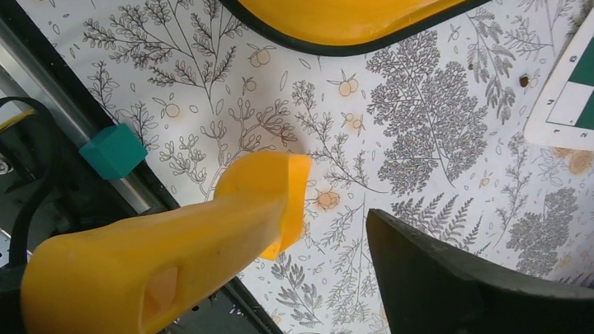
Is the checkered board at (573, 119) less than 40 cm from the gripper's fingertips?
yes
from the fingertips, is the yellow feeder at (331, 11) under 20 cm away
yes
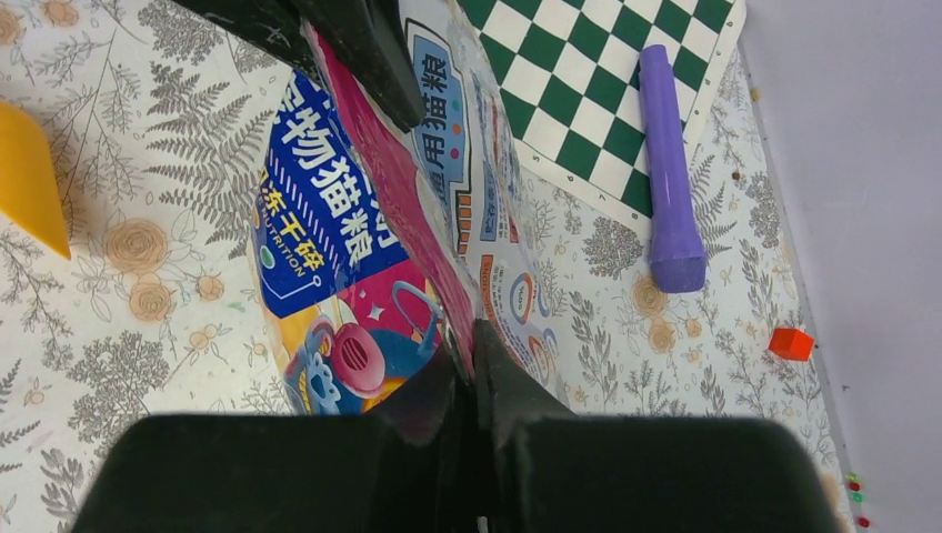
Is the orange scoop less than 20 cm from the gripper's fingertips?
no
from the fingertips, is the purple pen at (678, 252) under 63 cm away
yes
